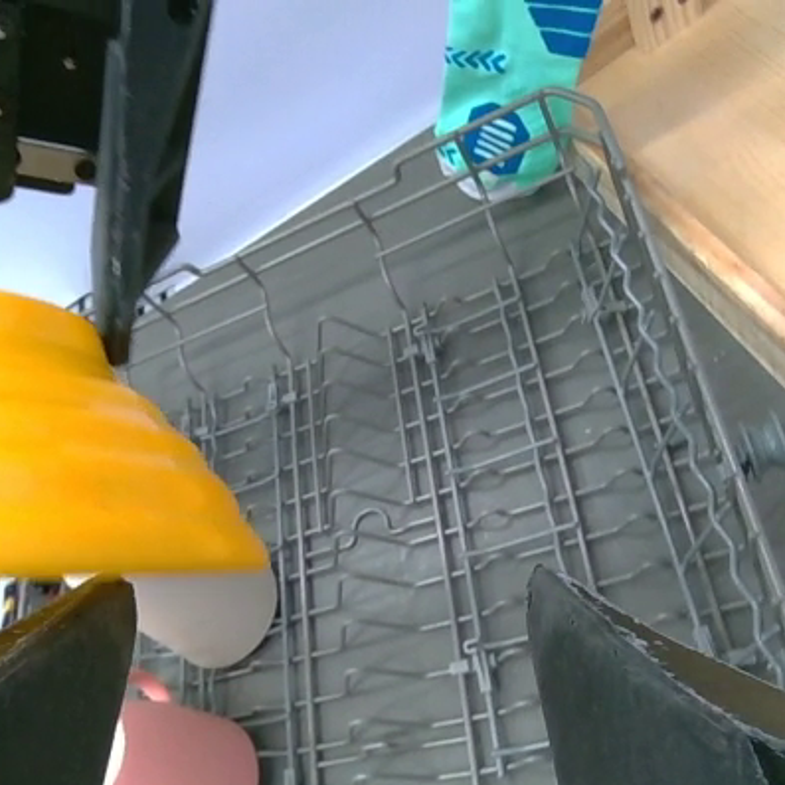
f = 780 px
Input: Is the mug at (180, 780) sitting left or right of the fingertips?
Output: left
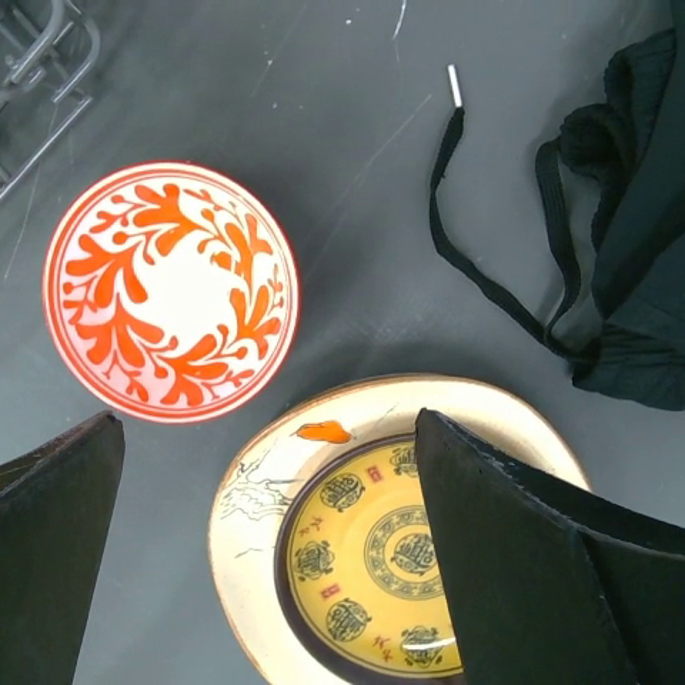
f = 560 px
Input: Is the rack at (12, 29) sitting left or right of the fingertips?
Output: left
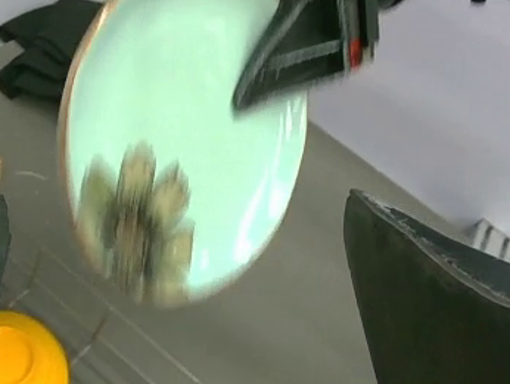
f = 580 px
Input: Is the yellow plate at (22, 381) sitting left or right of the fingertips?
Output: left
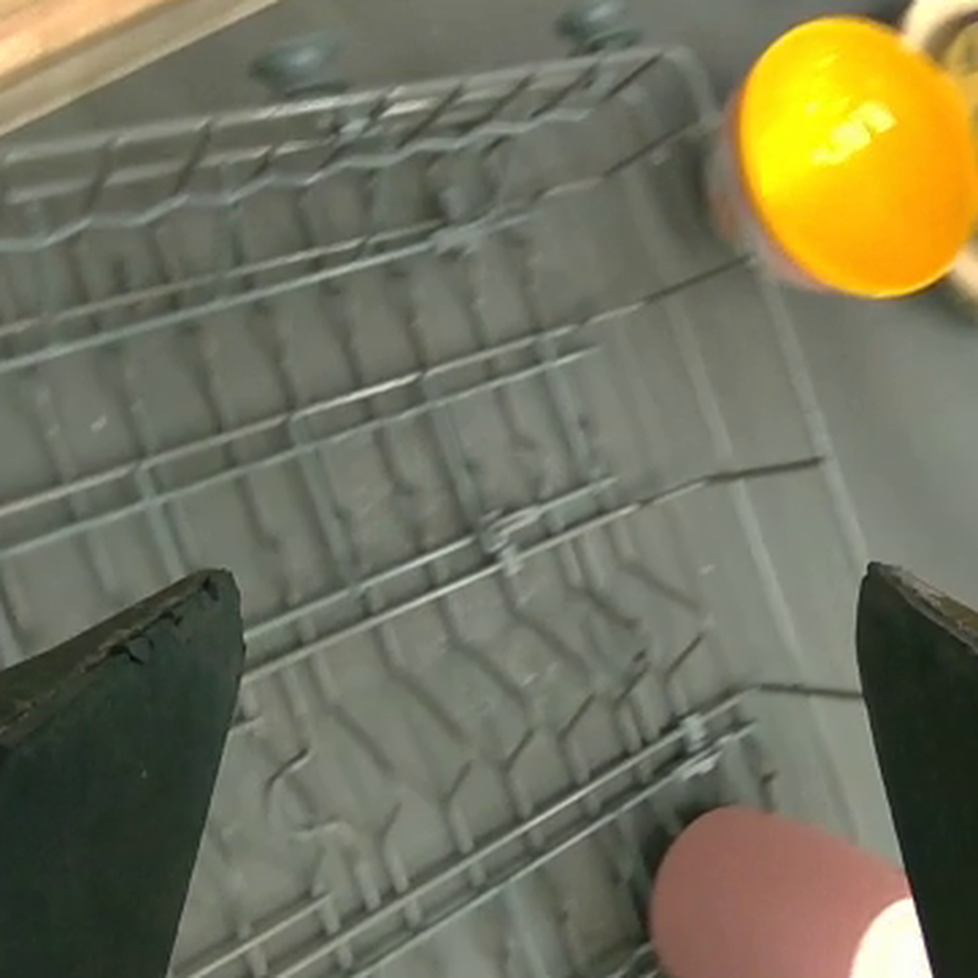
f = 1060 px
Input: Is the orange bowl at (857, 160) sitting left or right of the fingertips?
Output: right
